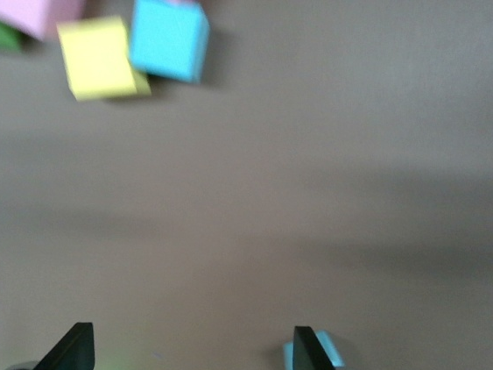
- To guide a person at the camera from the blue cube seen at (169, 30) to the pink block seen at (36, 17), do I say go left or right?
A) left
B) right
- A) left
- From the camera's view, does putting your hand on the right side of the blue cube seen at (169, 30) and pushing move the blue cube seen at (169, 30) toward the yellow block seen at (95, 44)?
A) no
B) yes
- B) yes
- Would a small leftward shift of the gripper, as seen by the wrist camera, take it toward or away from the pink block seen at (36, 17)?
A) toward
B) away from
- A) toward
